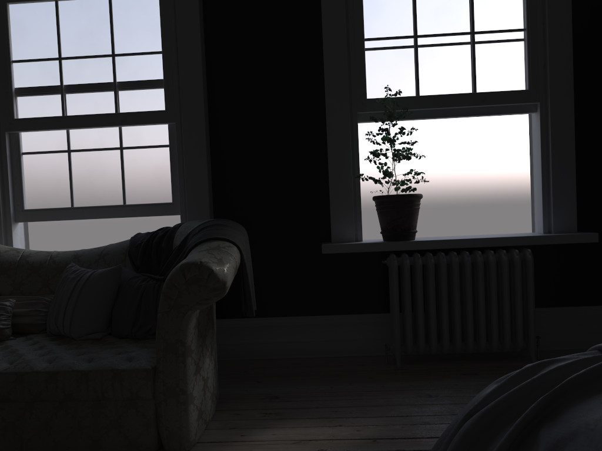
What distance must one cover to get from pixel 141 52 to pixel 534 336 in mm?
3631

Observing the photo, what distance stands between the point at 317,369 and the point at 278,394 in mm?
558

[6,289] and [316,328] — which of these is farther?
[316,328]

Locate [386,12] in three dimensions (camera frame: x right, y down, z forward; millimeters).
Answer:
(651, -1700, 3965)

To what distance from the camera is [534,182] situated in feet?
14.1

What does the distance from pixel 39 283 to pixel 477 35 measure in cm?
364

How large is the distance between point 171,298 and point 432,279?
198 centimetres

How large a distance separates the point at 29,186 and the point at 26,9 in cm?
139

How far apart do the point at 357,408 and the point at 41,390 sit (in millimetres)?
1688

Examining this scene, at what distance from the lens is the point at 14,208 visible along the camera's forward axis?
13.8ft

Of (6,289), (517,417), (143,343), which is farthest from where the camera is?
(6,289)

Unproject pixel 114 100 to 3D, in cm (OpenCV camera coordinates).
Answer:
(-147, -107, 409)

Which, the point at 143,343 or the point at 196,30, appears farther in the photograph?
the point at 196,30

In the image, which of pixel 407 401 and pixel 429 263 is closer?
pixel 407 401

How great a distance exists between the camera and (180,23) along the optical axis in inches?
157

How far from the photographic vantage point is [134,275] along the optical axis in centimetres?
330

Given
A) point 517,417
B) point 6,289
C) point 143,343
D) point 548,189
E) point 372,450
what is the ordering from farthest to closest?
1. point 548,189
2. point 6,289
3. point 143,343
4. point 372,450
5. point 517,417

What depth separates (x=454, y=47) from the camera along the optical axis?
13.0 ft

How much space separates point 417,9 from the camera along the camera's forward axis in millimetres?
3951

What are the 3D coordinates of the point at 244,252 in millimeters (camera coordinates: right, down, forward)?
(-314, 90, 2884)

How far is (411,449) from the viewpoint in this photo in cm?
247

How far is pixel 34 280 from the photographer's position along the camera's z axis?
3.55m

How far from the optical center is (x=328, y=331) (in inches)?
163
